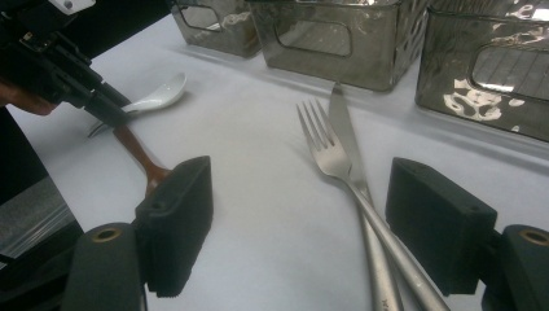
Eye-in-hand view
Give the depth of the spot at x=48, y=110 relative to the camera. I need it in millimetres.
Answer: Approximately 272 millimeters
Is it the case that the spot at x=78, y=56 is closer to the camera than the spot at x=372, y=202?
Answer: No
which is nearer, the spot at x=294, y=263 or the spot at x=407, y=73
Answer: The spot at x=294, y=263
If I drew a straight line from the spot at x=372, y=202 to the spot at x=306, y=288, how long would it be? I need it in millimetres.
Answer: Approximately 67 millimeters
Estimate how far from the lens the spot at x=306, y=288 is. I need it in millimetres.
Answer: Approximately 160 millimeters
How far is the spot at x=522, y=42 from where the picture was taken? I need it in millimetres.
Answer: Approximately 152 millimeters
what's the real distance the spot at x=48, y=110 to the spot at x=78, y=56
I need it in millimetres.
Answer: Approximately 70 millimeters
